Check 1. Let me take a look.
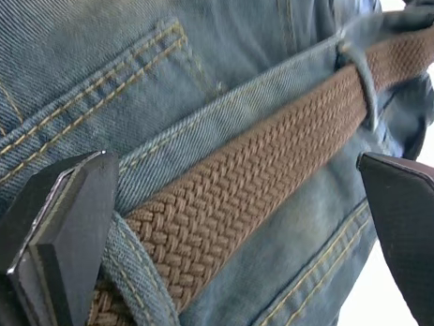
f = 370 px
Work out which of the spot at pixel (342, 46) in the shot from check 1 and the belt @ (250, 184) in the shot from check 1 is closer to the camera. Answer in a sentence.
I'd say the belt @ (250, 184) in the shot from check 1.
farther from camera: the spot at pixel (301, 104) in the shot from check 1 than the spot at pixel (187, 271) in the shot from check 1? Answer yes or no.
yes
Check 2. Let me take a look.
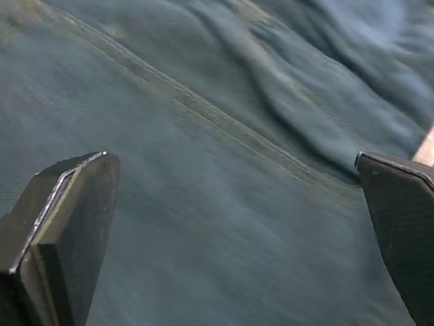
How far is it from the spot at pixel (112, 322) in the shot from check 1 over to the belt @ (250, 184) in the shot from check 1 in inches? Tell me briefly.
Best guess: 2.5in.
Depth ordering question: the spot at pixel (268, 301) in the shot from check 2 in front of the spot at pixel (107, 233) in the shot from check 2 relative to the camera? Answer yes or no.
no
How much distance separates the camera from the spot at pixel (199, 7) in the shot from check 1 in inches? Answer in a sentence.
It's about 5.8in away.
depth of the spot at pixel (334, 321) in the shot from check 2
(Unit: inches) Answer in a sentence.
The depth is 6.5in.
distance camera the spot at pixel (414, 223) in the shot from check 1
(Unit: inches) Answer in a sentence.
I'd say 3.1in.
